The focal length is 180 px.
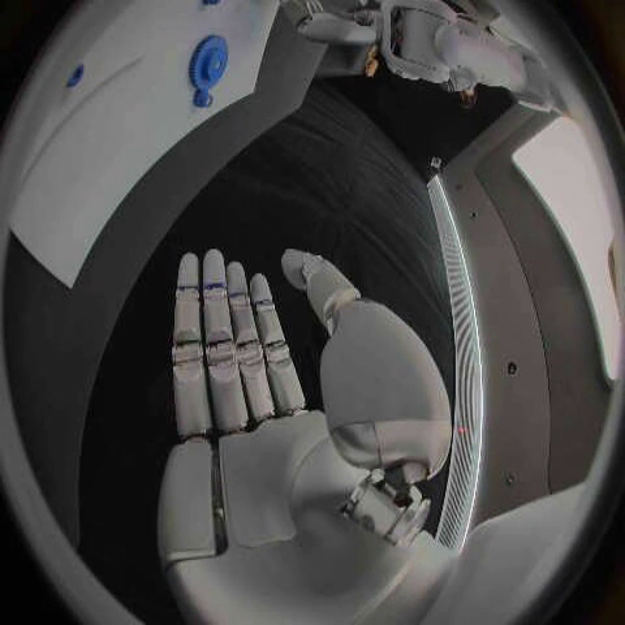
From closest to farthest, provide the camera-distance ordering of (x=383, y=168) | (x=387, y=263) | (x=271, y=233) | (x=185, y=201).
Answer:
(x=185, y=201) → (x=271, y=233) → (x=387, y=263) → (x=383, y=168)

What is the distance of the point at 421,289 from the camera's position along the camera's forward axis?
124.7cm

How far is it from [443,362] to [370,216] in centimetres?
110.7

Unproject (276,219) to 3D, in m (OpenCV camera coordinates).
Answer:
(-0.142, -0.342, 0.778)

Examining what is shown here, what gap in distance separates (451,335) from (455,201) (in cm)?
156.6

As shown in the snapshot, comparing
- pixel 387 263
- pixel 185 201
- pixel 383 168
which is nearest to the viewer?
pixel 185 201

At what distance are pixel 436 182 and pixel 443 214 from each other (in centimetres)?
64.0

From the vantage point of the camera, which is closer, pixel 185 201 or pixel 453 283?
pixel 185 201

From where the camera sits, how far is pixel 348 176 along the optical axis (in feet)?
3.792

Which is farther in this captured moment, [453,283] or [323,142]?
[453,283]

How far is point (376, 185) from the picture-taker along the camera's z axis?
4.388 ft

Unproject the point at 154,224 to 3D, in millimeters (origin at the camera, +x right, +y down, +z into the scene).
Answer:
(-226, -102, 190)

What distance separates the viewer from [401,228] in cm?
133.8

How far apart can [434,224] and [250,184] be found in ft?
7.713

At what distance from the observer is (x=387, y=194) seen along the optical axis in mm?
1386

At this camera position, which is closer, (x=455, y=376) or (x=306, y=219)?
(x=306, y=219)

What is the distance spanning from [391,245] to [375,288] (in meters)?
0.412

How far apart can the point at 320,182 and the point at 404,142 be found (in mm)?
2381

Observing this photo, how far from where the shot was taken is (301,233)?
0.823 meters

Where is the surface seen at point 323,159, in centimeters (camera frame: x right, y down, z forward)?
(11.7, -85.7, 107.6)

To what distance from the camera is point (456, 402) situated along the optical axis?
1.063m

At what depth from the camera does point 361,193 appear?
1.174 metres

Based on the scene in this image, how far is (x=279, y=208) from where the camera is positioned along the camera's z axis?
31.44 inches
